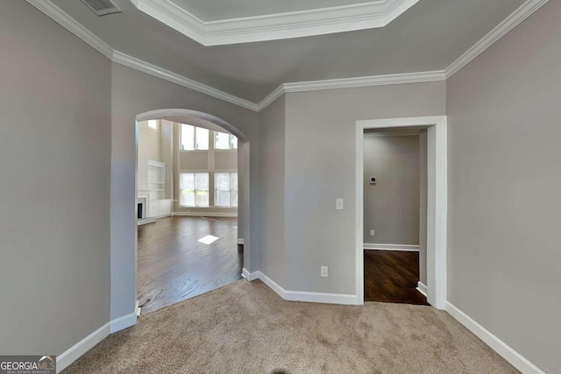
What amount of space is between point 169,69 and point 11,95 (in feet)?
4.17

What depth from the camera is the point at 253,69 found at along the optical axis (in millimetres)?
2270

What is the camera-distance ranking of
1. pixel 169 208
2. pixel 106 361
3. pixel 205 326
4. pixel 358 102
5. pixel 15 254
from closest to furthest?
pixel 15 254
pixel 106 361
pixel 205 326
pixel 358 102
pixel 169 208

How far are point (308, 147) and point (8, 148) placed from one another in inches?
94.5

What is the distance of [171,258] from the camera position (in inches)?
159

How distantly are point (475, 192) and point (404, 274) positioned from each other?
196 centimetres

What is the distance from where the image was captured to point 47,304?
1.51 meters

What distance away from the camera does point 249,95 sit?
289 cm

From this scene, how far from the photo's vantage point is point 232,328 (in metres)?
2.06

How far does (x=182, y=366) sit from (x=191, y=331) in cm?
42

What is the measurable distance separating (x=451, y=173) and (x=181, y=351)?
3.08m

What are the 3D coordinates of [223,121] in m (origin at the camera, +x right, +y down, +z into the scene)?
(-0.76, -0.89, 2.88)

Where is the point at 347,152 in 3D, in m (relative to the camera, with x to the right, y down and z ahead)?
(0.79, -0.40, 2.51)

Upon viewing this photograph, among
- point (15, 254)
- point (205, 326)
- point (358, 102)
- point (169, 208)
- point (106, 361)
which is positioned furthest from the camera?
point (169, 208)

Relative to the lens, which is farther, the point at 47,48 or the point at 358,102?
the point at 358,102

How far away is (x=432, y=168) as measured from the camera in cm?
244

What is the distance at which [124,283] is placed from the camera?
6.83ft

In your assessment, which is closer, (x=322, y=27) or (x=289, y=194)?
(x=322, y=27)

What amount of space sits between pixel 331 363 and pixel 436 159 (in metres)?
2.25

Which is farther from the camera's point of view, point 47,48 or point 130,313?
point 130,313

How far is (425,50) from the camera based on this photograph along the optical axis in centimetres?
194

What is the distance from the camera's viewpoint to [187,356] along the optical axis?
171cm

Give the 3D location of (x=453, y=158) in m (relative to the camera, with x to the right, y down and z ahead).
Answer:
(1.83, -0.30, 2.25)
